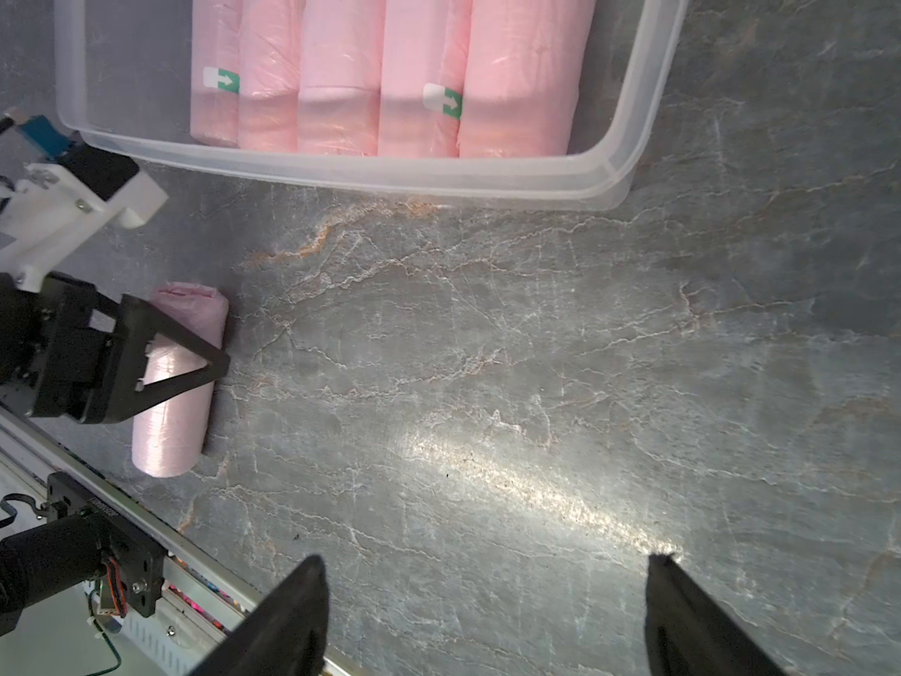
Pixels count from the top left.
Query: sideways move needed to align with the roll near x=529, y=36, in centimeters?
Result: 1.7cm right
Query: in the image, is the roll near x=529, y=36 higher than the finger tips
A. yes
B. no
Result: A
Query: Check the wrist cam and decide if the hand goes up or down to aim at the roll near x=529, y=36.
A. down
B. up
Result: B
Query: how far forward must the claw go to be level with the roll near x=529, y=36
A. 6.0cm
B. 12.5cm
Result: B
